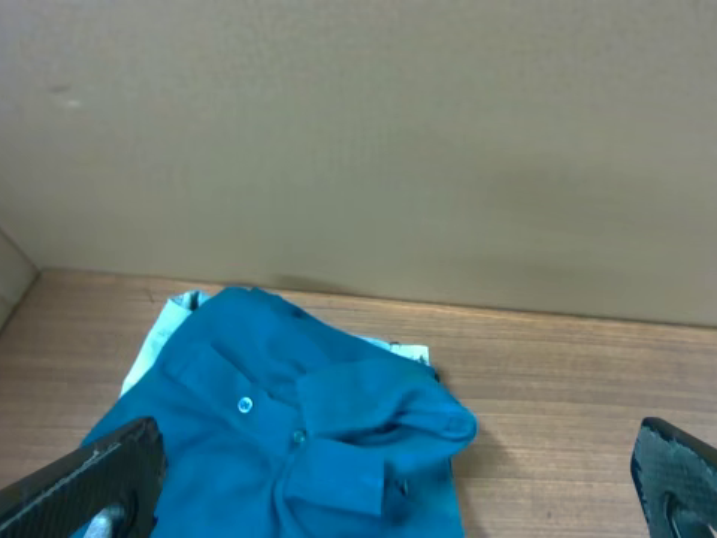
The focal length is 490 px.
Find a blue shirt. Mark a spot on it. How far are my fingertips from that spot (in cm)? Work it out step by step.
Where the fingertips would meet: at (397, 441), depth ≈ 9.5 cm
Blue shirt: at (314, 426), depth ≈ 34.2 cm
Forward = object depth − fingertip depth = 34.2 − 9.5 = 24.7 cm
Right of the fingertips ≈ -6.1 cm
Down from the fingertips ≈ 7.7 cm
Straight-line distance = √(forward² + right² + down²) = √(24.7² + (-6.1)² + 7.7²) = 26.6 cm
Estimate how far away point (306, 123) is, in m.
0.35
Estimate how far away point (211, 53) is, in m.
0.31
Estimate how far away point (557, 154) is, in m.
0.35
